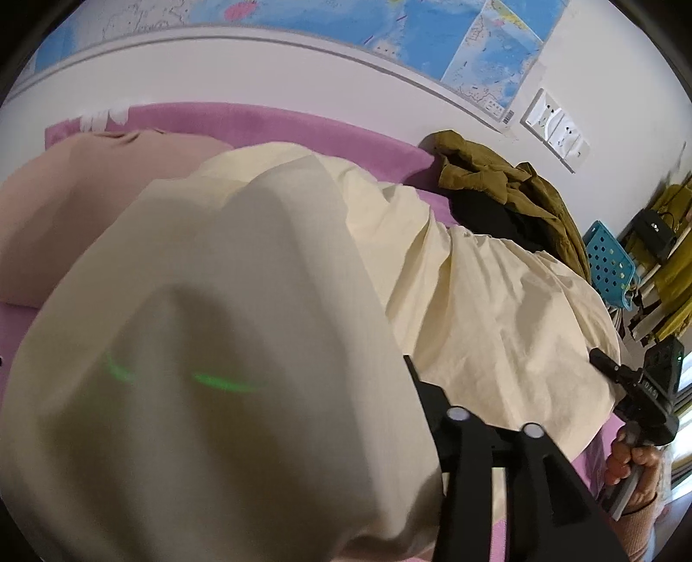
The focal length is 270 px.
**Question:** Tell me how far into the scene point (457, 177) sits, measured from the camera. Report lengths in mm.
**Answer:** Approx. 310 mm.

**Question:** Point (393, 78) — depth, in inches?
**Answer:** Approx. 10.2 in.

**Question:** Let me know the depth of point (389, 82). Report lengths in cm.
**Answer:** Approx. 26.3 cm.

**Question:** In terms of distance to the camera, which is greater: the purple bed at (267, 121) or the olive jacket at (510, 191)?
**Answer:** The olive jacket.

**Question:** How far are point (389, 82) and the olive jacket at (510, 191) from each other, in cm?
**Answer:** Approx. 23.3 cm.

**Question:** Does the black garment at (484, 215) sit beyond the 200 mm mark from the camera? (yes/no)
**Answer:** Yes.

